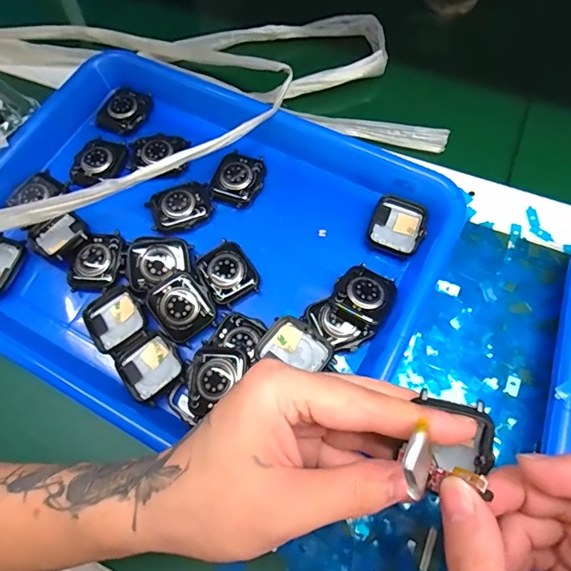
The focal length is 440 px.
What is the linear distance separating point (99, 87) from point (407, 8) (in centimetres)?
86.4

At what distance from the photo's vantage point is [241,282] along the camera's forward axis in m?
0.302

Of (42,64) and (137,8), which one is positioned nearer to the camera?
(42,64)

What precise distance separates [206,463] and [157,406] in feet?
0.355

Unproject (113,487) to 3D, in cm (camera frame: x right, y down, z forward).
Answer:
(-7.5, 8.8, 19.1)

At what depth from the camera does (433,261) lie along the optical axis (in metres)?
0.287

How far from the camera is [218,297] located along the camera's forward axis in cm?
29.8

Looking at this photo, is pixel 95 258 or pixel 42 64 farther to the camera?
pixel 42 64

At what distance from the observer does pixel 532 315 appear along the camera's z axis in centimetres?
29.8

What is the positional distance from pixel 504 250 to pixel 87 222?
0.303 meters

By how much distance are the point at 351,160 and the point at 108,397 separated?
24.5 cm

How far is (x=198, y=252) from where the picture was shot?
315 millimetres

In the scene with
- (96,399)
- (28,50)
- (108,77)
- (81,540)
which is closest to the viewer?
(81,540)

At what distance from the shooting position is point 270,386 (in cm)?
17.8

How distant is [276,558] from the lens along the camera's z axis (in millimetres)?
251

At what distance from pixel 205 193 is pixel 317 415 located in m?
0.214

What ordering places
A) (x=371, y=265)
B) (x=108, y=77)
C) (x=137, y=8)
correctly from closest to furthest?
(x=371, y=265) < (x=108, y=77) < (x=137, y=8)

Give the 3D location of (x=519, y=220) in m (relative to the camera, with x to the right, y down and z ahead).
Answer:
(0.173, -0.048, 0.323)

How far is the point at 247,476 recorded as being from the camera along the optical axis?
0.561ft

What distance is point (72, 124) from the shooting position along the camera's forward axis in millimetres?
364

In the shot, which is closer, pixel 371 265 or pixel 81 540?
pixel 81 540

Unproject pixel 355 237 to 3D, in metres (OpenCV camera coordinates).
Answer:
(0.051, -0.035, 0.318)

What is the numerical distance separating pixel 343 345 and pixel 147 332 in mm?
130
